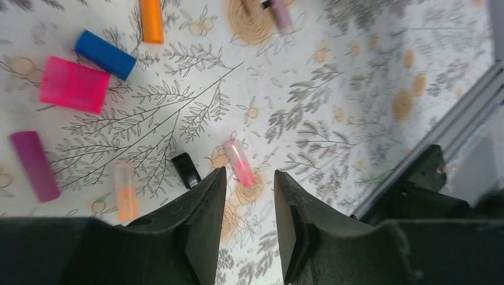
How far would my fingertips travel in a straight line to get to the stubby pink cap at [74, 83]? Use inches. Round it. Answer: 4 inches
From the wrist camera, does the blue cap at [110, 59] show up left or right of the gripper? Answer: Left
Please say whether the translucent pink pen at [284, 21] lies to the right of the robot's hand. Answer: Yes
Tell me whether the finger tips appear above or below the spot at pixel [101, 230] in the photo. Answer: Above
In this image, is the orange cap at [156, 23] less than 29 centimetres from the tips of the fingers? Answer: Yes
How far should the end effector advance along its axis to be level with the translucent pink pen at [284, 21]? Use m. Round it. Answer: 0.14 metres
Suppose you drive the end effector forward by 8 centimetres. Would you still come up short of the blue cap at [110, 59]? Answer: No
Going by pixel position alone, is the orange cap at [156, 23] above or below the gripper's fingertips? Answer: Above
